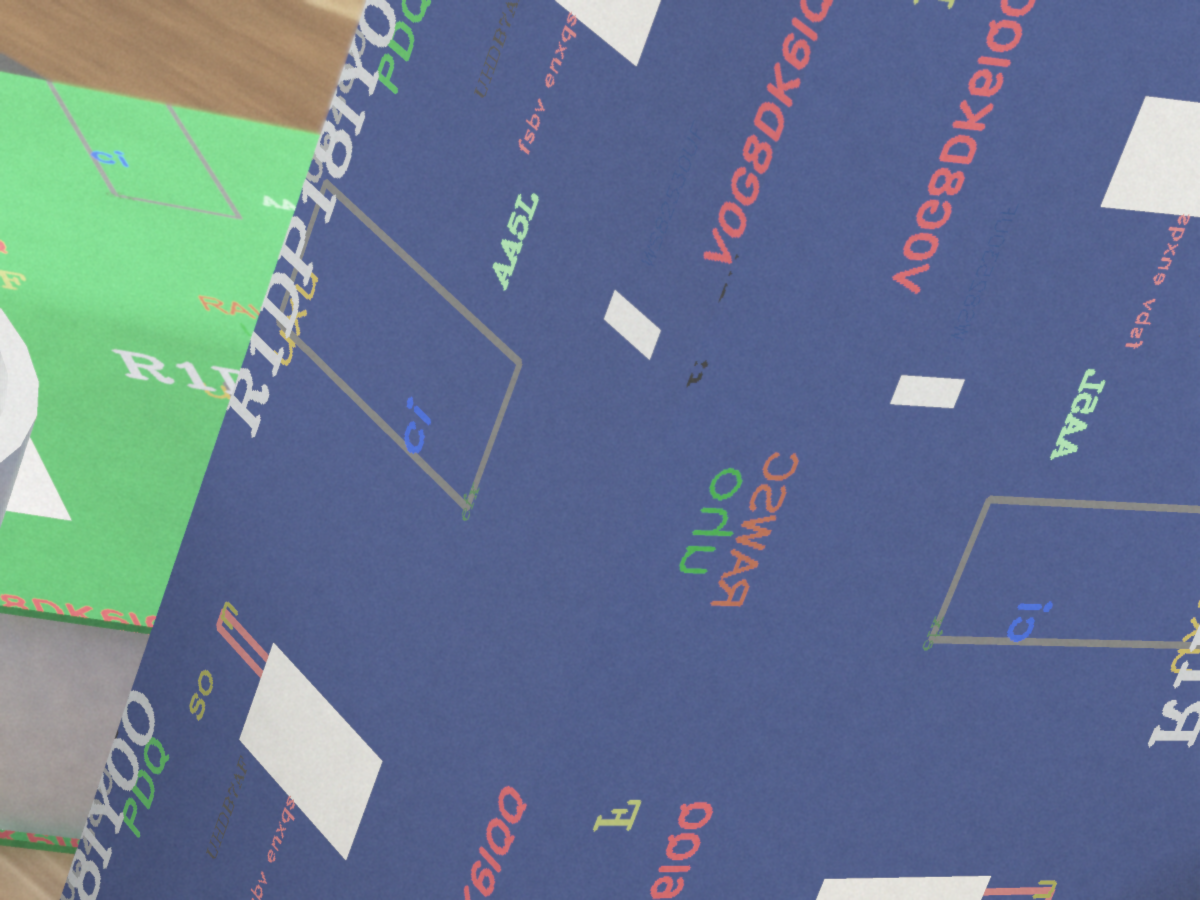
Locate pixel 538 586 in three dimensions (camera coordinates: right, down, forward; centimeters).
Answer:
(-0.5, 1.2, 41.2)

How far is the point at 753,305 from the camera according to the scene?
397mm

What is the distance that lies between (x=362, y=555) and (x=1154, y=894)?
0.091 metres

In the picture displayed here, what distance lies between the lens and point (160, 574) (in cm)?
55.7

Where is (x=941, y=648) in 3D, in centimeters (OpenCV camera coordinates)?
(3.1, 1.8, 43.1)

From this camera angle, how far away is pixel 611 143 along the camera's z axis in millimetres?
407

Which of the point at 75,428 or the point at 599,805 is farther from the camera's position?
the point at 75,428

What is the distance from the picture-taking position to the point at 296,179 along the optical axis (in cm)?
69.7

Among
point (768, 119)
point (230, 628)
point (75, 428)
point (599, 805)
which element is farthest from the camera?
point (75, 428)

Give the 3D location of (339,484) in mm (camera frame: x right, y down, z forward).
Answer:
(-24, 3, 437)

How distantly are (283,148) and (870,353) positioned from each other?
1.019 feet

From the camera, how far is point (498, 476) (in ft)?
1.370

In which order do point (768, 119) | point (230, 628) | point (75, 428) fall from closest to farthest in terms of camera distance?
point (768, 119) < point (230, 628) < point (75, 428)

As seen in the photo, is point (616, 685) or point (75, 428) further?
point (75, 428)

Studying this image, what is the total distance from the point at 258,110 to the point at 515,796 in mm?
2380

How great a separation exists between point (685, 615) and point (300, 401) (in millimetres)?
52

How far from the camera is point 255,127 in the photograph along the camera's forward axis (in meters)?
0.711

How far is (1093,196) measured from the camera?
412 mm

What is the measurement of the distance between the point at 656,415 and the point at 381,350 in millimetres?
42

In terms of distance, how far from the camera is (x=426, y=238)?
428mm

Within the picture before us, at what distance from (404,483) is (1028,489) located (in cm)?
5.7

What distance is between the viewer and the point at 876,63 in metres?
0.390

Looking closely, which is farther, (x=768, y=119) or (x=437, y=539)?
(x=437, y=539)
